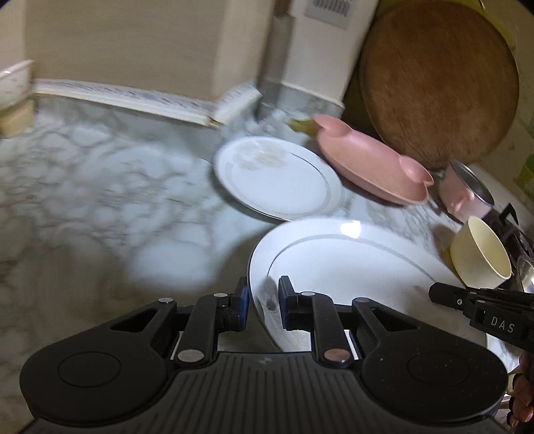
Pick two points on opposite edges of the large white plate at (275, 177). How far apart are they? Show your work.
Actual size ~ 16.5 cm
Edge pixels: (214, 157), (342, 200)
Apparent size = sqrt((342 - 214)**2 + (200 - 157)**2) = 135 px
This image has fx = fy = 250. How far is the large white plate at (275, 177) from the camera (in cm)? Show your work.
Depth = focal length * actual size / apparent size = 250 * 16.5 / 135 = 30.6 cm
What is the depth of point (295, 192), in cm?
30.2
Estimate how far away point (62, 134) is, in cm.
29.1
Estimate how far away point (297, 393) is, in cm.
4.6
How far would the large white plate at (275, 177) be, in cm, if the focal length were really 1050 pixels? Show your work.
Depth = focal length * actual size / apparent size = 1050 * 16.5 / 135 = 128.3 cm
